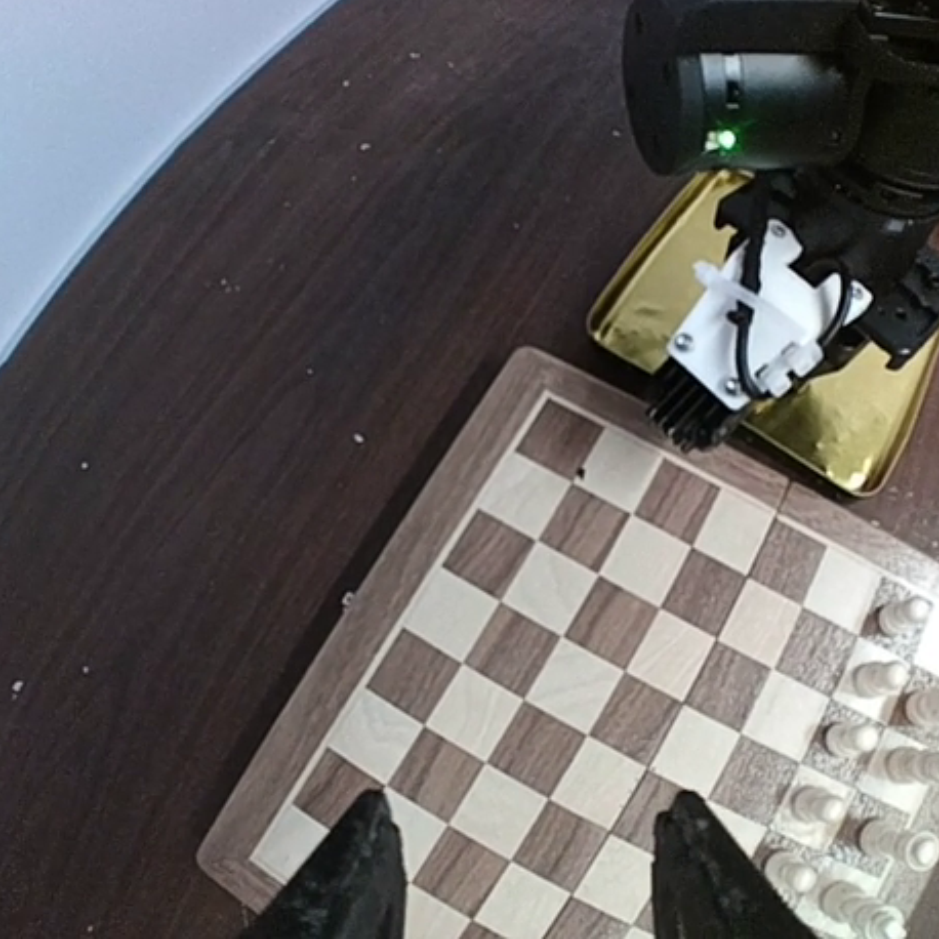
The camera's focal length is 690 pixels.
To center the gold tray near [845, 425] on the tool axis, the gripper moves 16.5 cm to the right and 3.1 cm down.
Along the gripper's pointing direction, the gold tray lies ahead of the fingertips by 25.2 cm.
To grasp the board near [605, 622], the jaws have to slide right.
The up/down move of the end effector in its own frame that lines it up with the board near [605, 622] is 8.8 cm down.
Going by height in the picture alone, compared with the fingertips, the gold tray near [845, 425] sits higher.
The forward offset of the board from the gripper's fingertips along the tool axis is 16.7 cm.
